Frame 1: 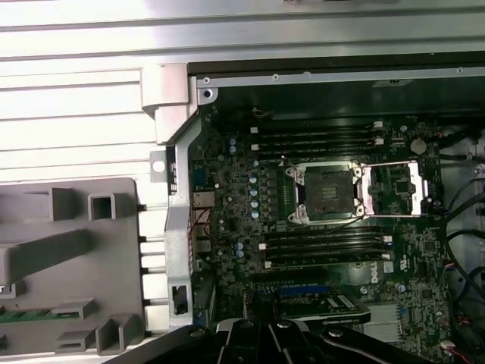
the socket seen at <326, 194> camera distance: 36.4 centimetres
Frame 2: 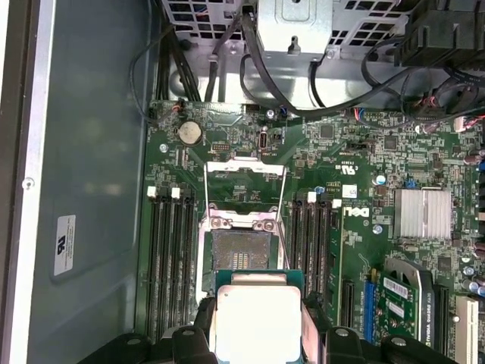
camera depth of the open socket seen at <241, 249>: 26.5 centimetres
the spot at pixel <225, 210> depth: 25.9 centimetres
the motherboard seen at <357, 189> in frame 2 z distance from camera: 27.0 centimetres
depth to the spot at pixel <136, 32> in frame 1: 38.5 centimetres
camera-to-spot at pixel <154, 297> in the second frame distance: 26.5 centimetres
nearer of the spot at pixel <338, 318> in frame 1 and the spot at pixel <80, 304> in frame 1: The spot at pixel <338, 318> in frame 1
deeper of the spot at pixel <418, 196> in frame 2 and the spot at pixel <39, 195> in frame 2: The spot at pixel <418, 196> in frame 2
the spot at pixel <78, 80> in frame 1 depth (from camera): 38.3 centimetres
